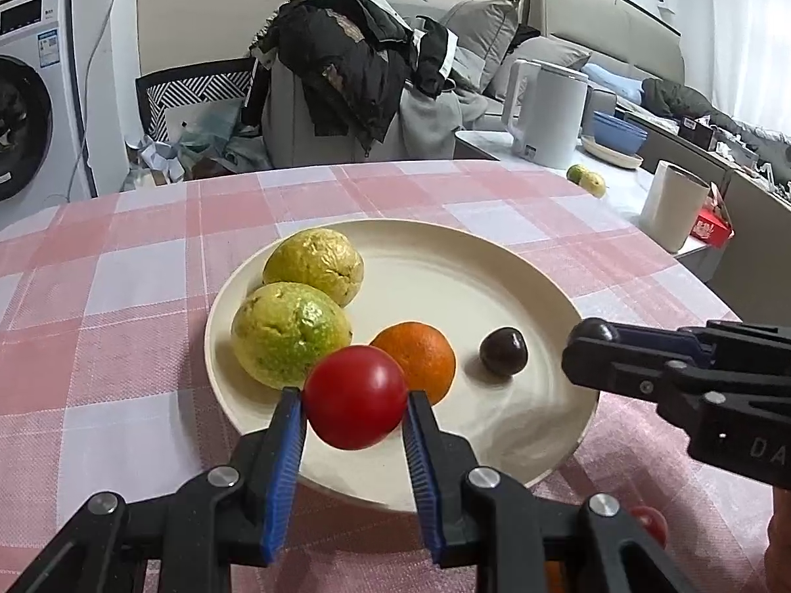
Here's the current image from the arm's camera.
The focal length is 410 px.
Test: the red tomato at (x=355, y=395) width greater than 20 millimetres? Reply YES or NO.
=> YES
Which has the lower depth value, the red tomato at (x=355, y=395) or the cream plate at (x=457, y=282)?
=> The closer one is the red tomato.
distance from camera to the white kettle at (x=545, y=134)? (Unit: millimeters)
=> The depth is 734 millimetres.
